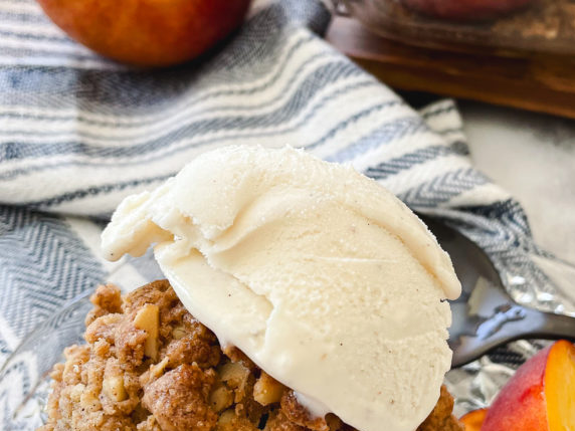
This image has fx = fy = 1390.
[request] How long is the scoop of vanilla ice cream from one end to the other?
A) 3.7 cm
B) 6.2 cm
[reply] B
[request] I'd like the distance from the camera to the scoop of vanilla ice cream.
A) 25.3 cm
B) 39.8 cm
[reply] A
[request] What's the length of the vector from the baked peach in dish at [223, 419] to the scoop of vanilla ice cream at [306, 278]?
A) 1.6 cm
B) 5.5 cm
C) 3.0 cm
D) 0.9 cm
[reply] C
